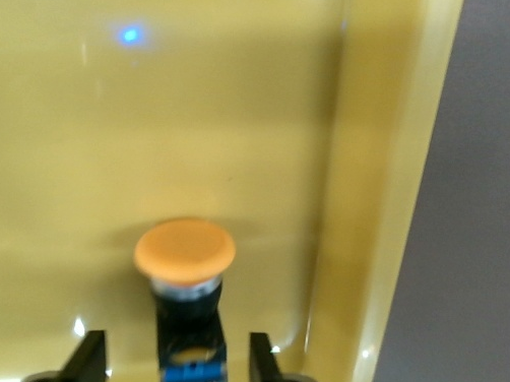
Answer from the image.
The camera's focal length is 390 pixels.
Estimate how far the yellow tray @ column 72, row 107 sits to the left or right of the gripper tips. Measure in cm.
left: 3.9 cm
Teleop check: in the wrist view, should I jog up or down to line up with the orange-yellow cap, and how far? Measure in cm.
up: 4.4 cm
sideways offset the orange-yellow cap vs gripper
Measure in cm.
right: 0.2 cm
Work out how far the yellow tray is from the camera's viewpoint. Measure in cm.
about 14.5 cm
